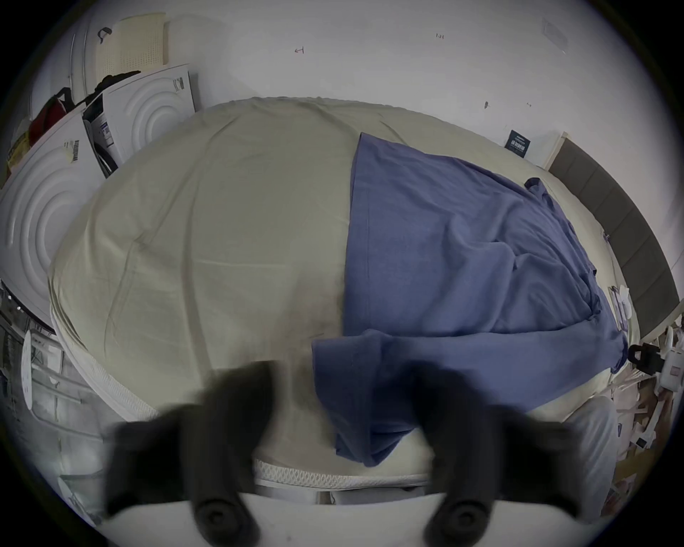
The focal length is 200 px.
Question: Is it the spot at pixel [379, 236] or the spot at pixel [194, 399] that's farther from the camera?
(A) the spot at pixel [379, 236]
(B) the spot at pixel [194, 399]
Answer: A

Question: Estimate the camera's range to the spot at pixel [467, 203].
(A) 2.6 inches
(B) 10.0 inches
(C) 6.4 inches
(D) 4.0 inches
Answer: B

Question: closer to camera: the spot at pixel [228, 265] or the spot at pixel [212, 145]?
(A) the spot at pixel [228, 265]
(B) the spot at pixel [212, 145]
Answer: A

Question: What is the true 3D distance from the spot at pixel [212, 145] to the spot at pixel [467, 203]?
(A) 28.5 inches
(B) 19.5 inches
Answer: B

Question: Distance of the spot at pixel [321, 161] from the lens?
(A) 18.0 inches
(B) 48.8 inches
(C) 10.9 inches
(D) 29.6 inches
Answer: C

Question: What's the distance between the spot at pixel [194, 399] and the spot at pixel [363, 171]?
(A) 12.4 inches
(B) 2.7 inches
(C) 5.7 inches
Answer: A

Question: quick q: the spot at pixel [363, 171] under 20 inches from the cam?
(A) No
(B) Yes
Answer: B

